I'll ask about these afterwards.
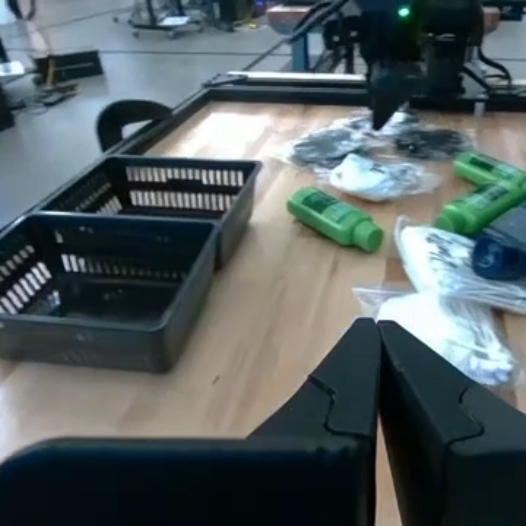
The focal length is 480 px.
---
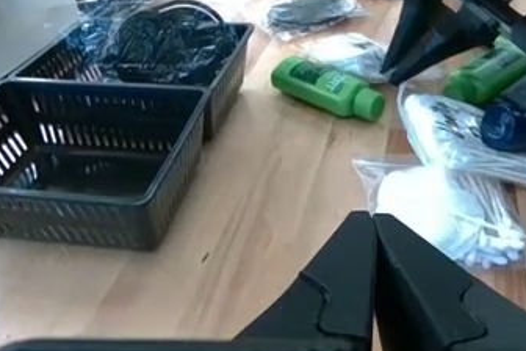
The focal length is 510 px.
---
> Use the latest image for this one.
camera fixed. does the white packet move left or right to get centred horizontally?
Left.
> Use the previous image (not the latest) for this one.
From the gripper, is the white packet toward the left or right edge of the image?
Right.
